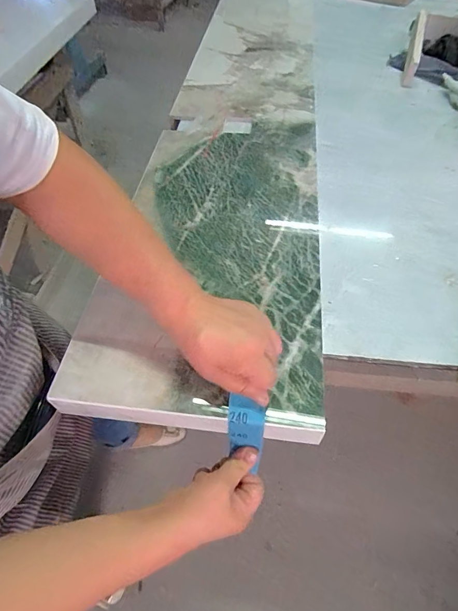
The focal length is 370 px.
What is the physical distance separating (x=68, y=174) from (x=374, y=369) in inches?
36.09

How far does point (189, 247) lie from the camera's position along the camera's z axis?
0.51 metres

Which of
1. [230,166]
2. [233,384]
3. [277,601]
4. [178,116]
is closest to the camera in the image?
[233,384]

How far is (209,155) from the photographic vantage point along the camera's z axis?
643 millimetres

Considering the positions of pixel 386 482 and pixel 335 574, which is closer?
pixel 335 574

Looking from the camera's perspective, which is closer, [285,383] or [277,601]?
[285,383]

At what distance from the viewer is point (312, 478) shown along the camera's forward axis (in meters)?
1.13

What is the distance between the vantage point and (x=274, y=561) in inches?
40.21

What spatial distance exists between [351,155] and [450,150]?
0.16m

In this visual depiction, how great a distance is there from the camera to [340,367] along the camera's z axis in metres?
1.03

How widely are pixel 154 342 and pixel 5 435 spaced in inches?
6.88

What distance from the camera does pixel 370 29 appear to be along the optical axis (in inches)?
40.92

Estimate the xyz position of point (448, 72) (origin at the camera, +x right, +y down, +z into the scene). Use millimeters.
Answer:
(471, -499, 792)

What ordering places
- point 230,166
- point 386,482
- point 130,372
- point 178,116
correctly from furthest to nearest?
point 386,482 > point 178,116 > point 230,166 > point 130,372

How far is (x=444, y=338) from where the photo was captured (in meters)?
0.43

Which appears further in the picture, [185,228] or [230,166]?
[230,166]

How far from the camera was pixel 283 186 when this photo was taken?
1.931 ft

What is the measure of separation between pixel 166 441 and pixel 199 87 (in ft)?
3.25

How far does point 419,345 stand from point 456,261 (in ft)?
0.51

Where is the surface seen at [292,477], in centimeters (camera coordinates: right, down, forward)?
(19.3, 52.0, 113.7)

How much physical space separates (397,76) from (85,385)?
90.4 cm

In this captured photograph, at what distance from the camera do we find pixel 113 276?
1.216 ft

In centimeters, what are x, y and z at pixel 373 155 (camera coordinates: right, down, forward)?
(25.3, -26.4, 64.8)
